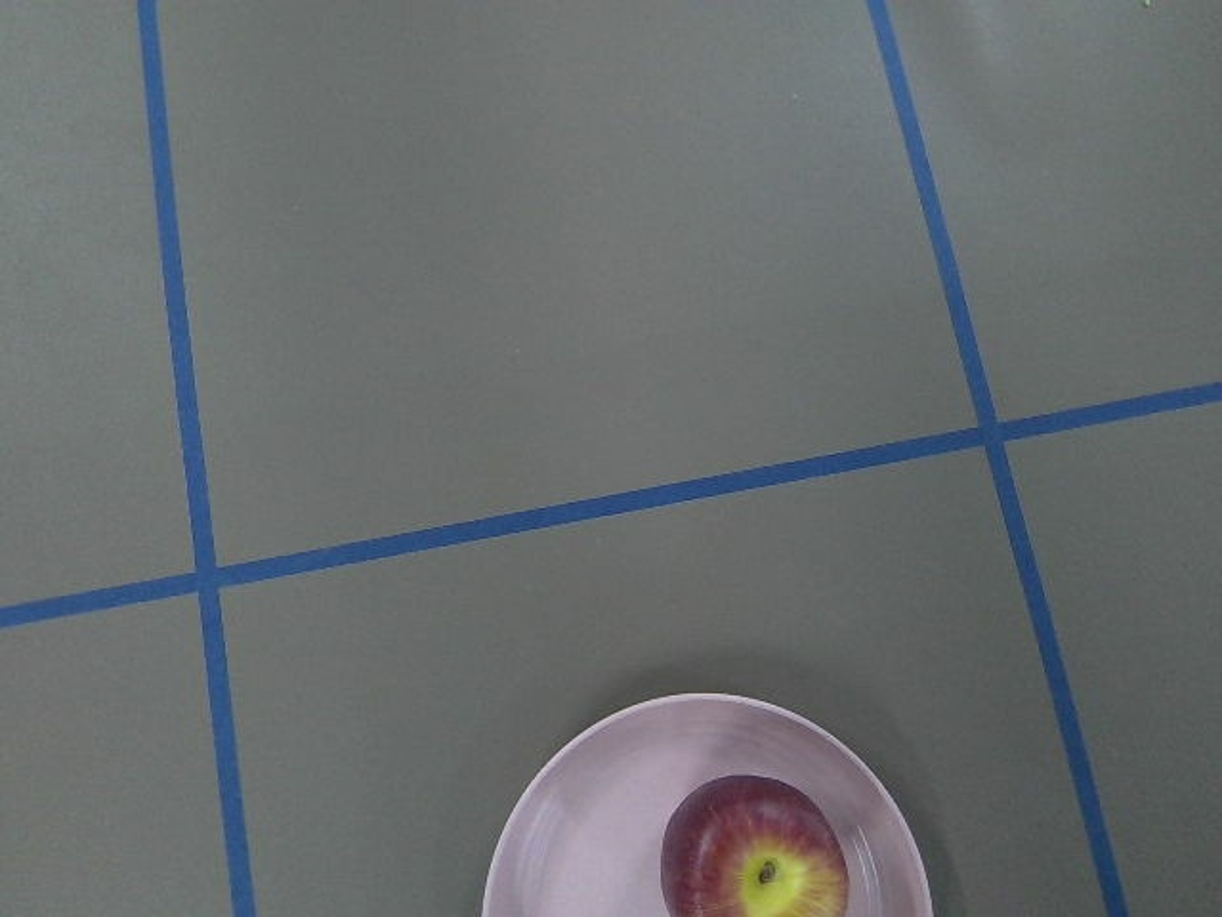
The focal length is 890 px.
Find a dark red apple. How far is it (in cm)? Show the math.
Pixel: (749, 845)
Edges: (663, 846), (839, 846)
Size in pixels = 839 - 663 = 176 px
Real size: about 7.2 cm
Depth = focal length * real size / size in pixels = 890 * 7.2 / 176 = 36.4 cm
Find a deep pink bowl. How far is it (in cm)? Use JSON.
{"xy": [579, 849], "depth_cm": 41.4}
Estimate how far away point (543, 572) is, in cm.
44.2
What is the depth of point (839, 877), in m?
0.354
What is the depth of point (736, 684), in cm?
43.5
